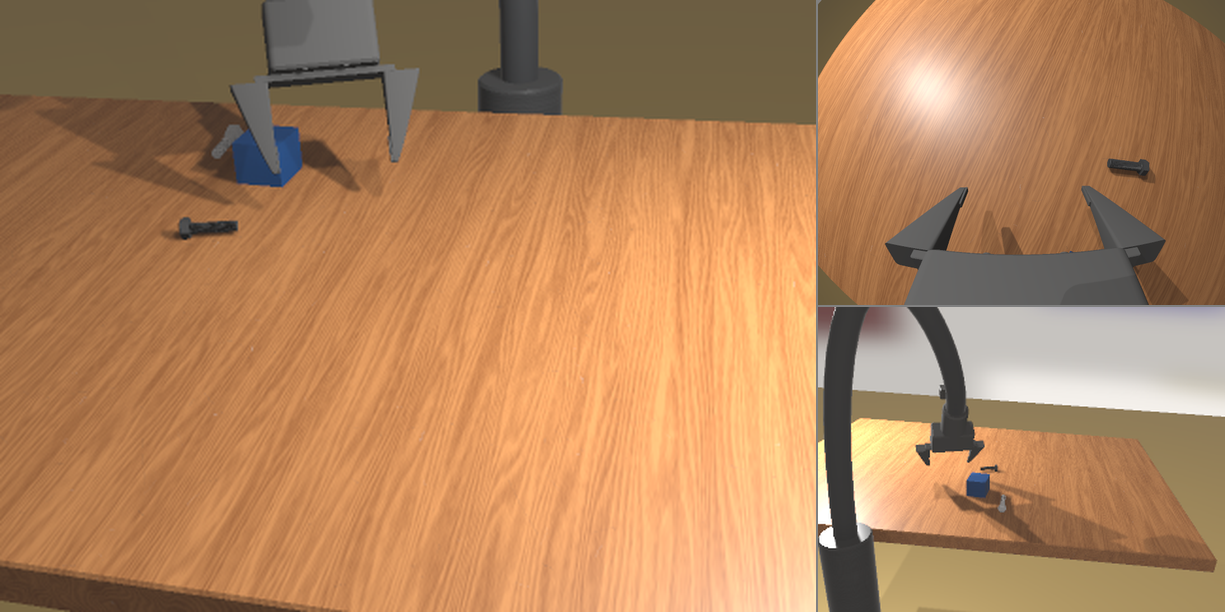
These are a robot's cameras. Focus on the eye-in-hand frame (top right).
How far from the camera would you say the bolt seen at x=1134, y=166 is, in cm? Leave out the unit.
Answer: 19.5
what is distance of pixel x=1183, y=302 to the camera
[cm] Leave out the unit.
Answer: 16.6
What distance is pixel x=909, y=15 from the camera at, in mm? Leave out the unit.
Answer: 261
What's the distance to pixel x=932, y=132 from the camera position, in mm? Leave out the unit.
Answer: 216
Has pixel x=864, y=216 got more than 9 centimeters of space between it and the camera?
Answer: Yes
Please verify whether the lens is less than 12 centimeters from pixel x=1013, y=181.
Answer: No
